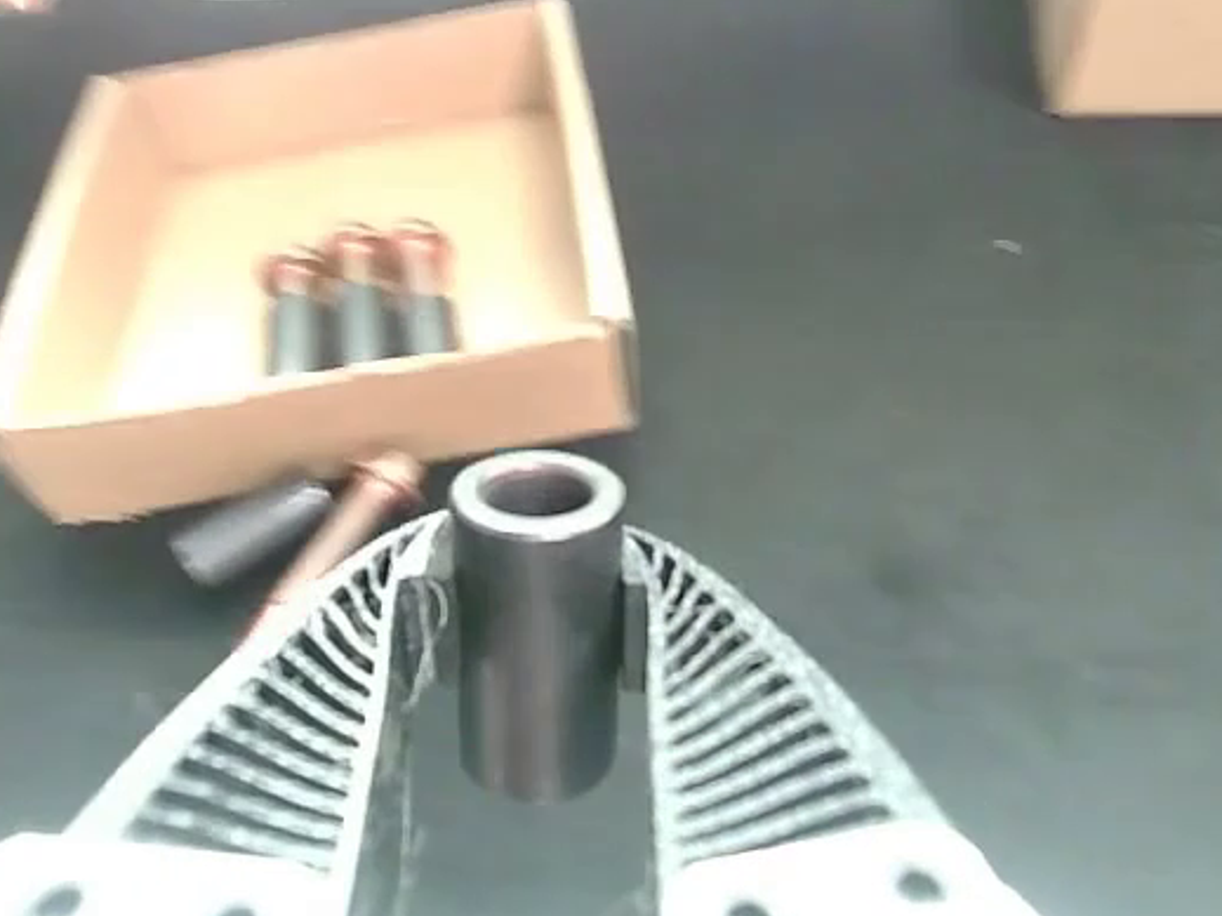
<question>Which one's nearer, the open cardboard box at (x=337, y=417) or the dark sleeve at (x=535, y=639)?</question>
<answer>dark sleeve</answer>
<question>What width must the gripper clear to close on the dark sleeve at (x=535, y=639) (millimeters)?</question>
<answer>19</answer>
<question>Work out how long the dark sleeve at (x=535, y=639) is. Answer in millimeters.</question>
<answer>42</answer>
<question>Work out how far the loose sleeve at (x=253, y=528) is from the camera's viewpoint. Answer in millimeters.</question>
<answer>260</answer>
